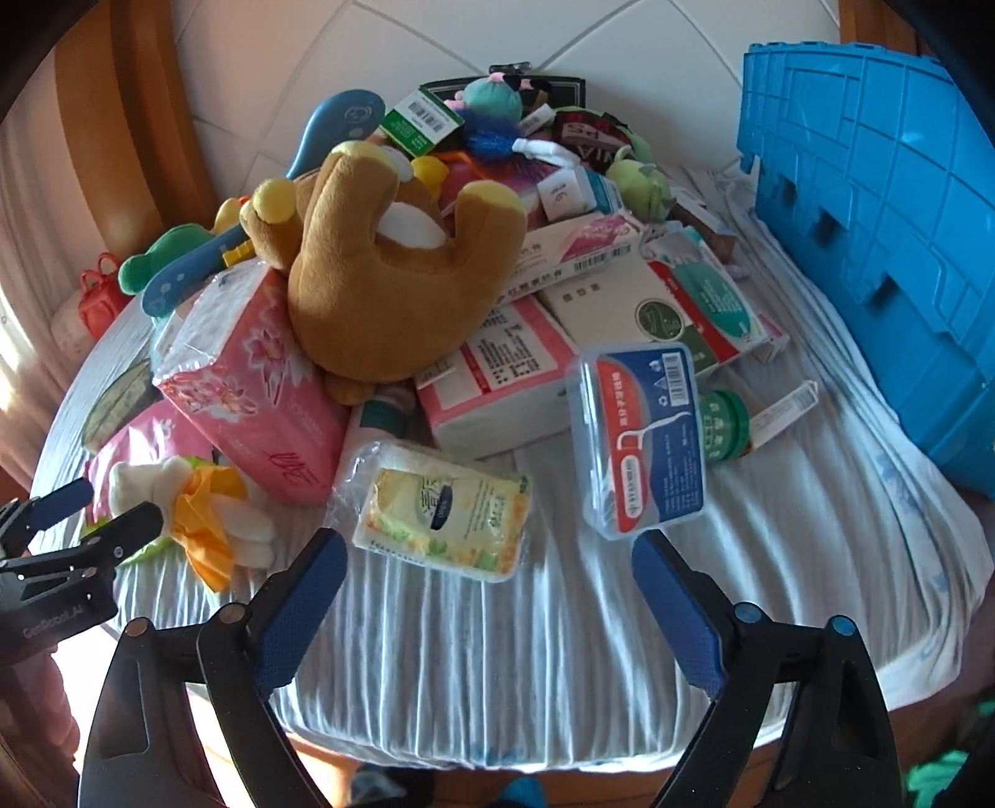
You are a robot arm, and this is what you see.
Question: Which object has the greater depth, the pink tissue pack located at (262, 385) or the yellow wipes pack located at (441, 516)?
a) the yellow wipes pack
b) the pink tissue pack
Answer: a

Question: width of the yellow wipes pack located at (441, 516)?
a) 0.9 inches
b) 1.9 inches
Answer: b

Question: Guess the length of the yellow wipes pack located at (441, 516).
a) 2.8 inches
b) 1.8 inches
c) 1.2 inches
Answer: a

Question: From where this photo was taken, how far away is the brown plush bear?
a) 10.1 inches
b) 5.4 inches
c) 34.8 inches
d) 18.7 inches
Answer: b

Question: i need the depth for the plush toy
a) 5.5 inches
b) 3.9 inches
Answer: a

